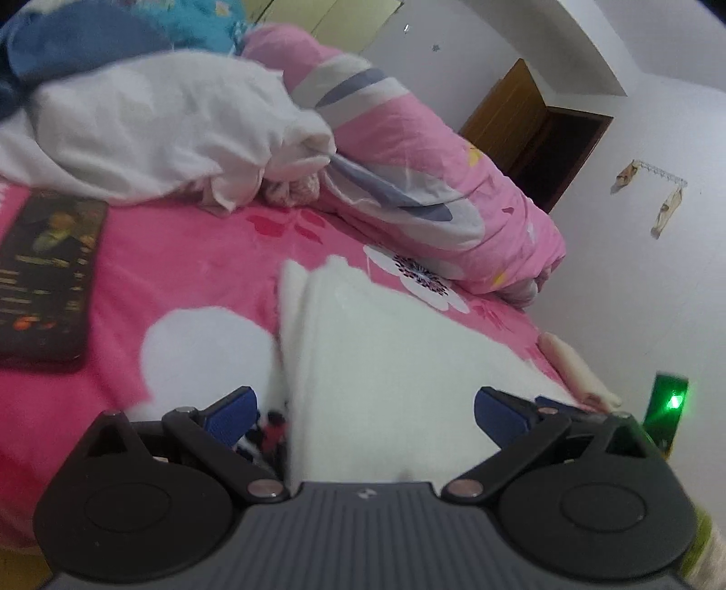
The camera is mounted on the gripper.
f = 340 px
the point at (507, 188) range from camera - 832 millimetres
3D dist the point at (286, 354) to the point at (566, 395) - 436 millimetres
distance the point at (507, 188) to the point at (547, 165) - 1971 millimetres
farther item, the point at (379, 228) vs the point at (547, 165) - the point at (547, 165)
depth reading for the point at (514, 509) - 52 millimetres
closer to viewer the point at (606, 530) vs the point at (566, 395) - the point at (606, 530)
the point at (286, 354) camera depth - 201 millimetres
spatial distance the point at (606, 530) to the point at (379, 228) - 603 millimetres
